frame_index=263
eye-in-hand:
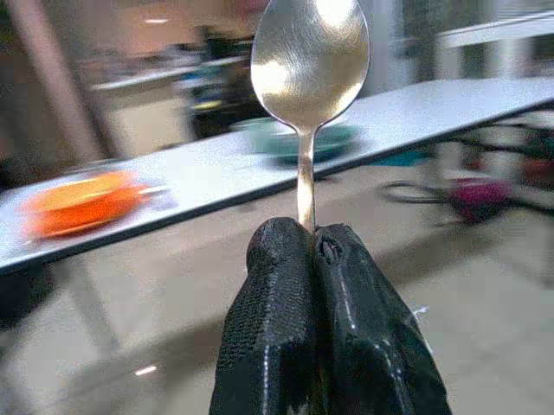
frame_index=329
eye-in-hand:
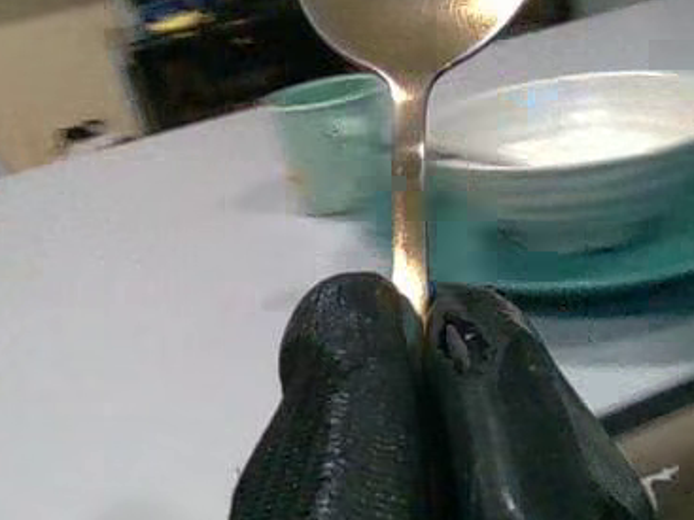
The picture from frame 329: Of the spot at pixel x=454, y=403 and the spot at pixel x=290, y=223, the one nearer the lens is the spot at pixel x=454, y=403.
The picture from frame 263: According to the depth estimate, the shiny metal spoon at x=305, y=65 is 123 mm from the camera.
